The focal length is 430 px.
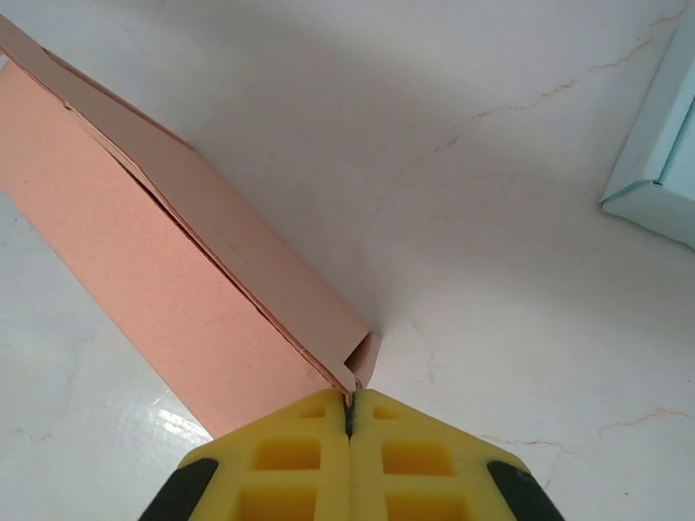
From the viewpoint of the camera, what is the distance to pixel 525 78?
221mm

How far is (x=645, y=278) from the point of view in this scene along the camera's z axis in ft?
0.671

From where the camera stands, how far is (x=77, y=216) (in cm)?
14.0

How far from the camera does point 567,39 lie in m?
0.219

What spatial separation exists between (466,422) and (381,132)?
0.508ft

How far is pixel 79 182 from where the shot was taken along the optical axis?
13.9 centimetres

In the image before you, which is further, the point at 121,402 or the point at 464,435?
the point at 121,402

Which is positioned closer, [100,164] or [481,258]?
[100,164]

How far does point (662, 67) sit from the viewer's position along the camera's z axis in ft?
0.676

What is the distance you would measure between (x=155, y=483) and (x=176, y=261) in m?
0.161

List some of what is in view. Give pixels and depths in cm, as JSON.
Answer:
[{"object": "box", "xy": [163, 271], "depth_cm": 13.4}]

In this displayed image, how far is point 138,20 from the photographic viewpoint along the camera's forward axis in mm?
253

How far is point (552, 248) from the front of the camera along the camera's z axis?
0.211 metres

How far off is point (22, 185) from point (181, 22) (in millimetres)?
158

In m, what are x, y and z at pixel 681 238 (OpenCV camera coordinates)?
(0.157, -0.010, 0.197)

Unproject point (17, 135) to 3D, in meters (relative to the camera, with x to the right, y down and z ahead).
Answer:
(-0.108, -0.041, 0.139)

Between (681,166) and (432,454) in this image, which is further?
(681,166)

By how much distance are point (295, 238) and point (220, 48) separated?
121 mm
